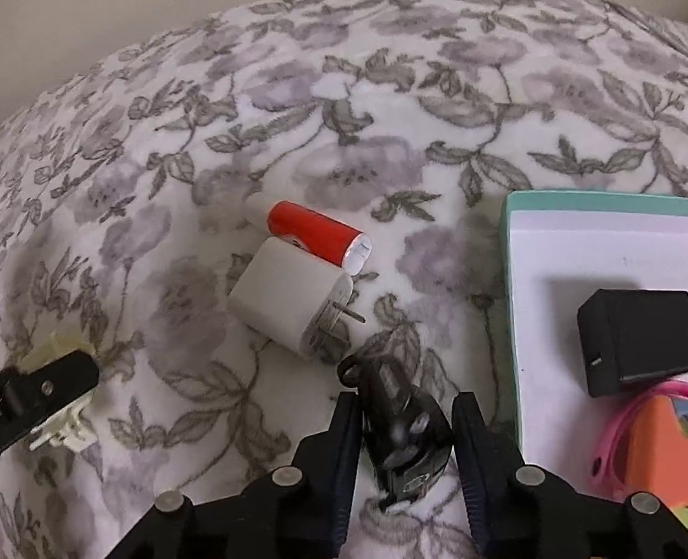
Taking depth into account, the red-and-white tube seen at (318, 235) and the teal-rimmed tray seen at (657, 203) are 17 cm apart.
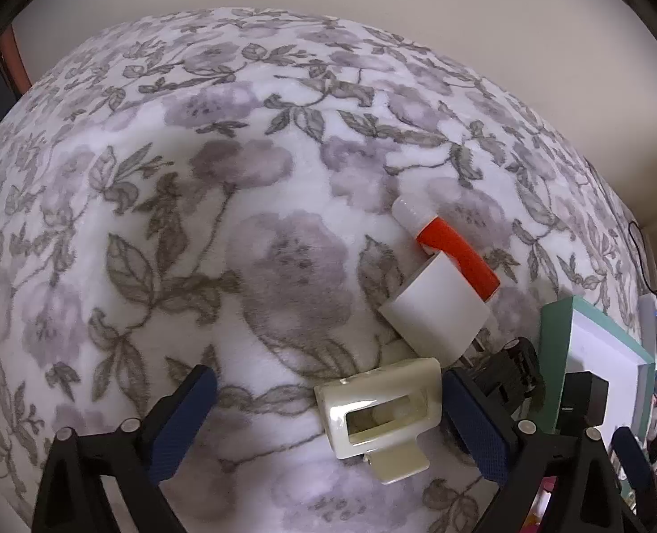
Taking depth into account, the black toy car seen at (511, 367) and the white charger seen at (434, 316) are 6 cm apart.
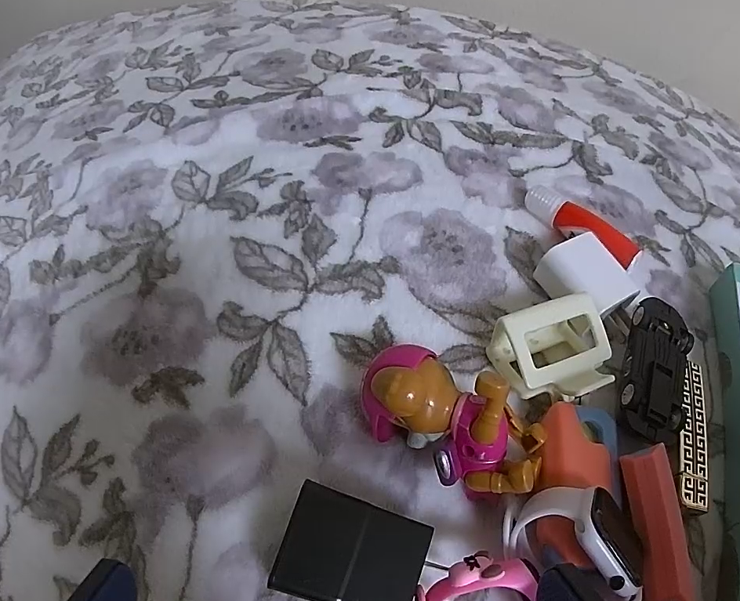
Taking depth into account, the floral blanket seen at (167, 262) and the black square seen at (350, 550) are 19 cm apart.
